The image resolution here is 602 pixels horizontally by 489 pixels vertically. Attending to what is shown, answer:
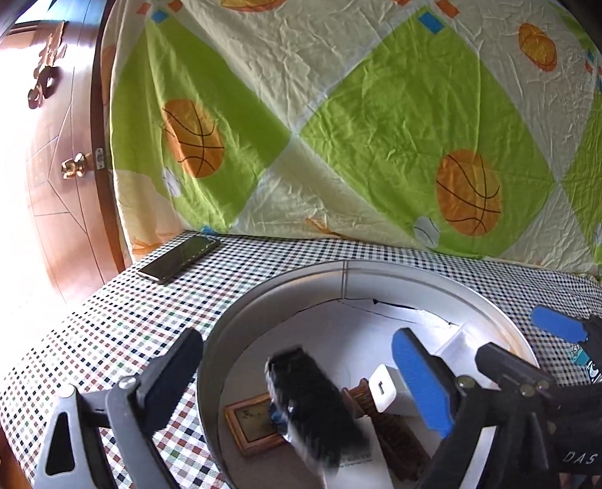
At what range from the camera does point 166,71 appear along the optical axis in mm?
345

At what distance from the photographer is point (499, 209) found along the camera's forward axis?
13.93 inches

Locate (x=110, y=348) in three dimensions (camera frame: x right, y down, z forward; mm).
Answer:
(-222, 116, 203)

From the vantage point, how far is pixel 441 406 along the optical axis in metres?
0.059

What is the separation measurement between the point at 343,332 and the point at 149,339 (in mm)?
220

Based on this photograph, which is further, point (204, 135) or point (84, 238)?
point (84, 238)

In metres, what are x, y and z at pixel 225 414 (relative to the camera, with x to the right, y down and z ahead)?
(-0.054, 0.121, 0.141)

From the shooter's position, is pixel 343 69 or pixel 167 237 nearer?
pixel 343 69

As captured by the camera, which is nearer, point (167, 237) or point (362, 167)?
point (362, 167)

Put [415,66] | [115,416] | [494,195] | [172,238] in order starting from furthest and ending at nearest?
[172,238]
[494,195]
[415,66]
[115,416]

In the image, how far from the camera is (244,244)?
0.463 metres

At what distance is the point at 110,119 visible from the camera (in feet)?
1.221

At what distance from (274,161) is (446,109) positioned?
1.030 feet

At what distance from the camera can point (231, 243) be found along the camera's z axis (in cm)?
46.6

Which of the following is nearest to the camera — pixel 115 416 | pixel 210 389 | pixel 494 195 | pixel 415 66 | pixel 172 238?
pixel 115 416

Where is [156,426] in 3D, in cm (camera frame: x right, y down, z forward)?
(-4.8, 5.9, 5.4)

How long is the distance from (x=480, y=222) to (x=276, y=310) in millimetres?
405

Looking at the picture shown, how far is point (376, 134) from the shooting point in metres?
0.355

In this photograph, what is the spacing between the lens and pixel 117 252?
537 mm

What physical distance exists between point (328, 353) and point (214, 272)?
225 mm

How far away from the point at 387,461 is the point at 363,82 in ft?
1.503

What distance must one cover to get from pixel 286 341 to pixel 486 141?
0.444 meters

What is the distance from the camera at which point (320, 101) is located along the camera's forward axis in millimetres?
349
